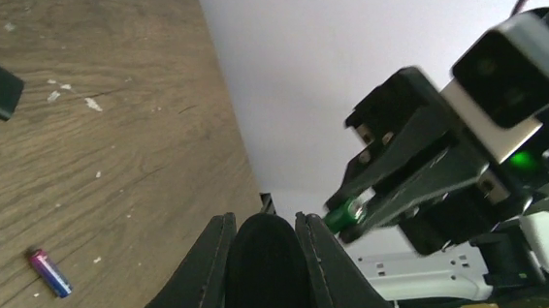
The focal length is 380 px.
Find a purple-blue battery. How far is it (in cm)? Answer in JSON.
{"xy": [38, 258], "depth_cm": 27.4}
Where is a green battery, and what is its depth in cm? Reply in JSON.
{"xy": [350, 214], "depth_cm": 16.7}
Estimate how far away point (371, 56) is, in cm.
77.8
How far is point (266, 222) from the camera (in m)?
0.082
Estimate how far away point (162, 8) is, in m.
0.603
